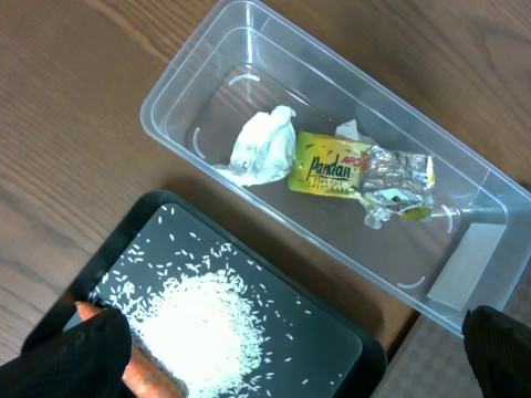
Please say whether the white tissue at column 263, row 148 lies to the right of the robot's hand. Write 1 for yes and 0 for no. 0
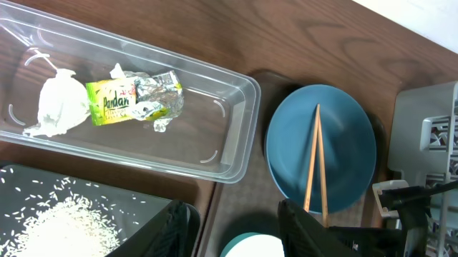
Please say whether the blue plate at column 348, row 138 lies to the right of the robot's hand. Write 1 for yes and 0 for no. 1
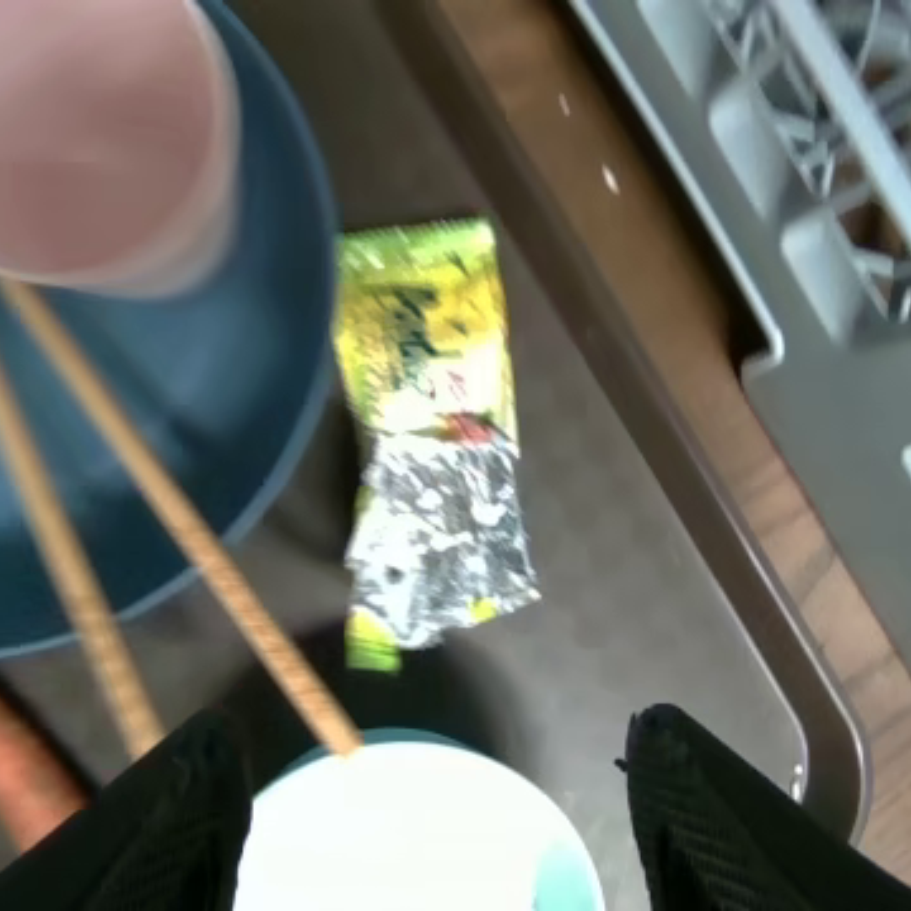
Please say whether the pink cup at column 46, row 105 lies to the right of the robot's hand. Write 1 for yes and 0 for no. 0
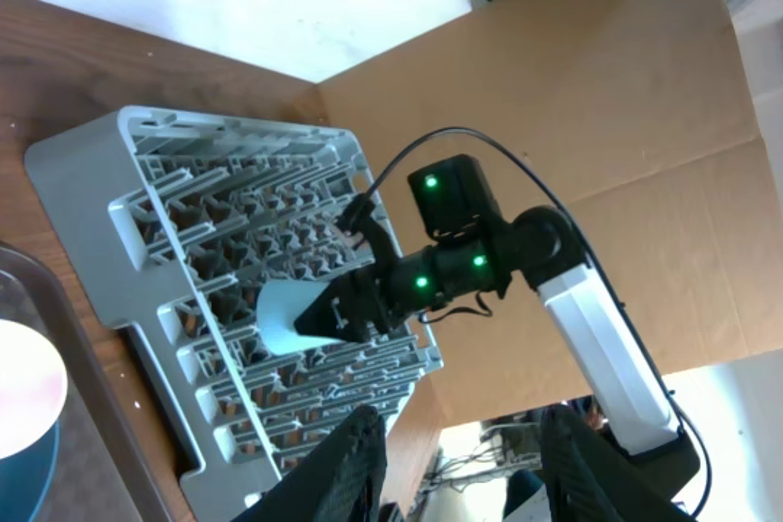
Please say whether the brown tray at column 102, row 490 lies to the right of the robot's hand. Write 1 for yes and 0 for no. 0
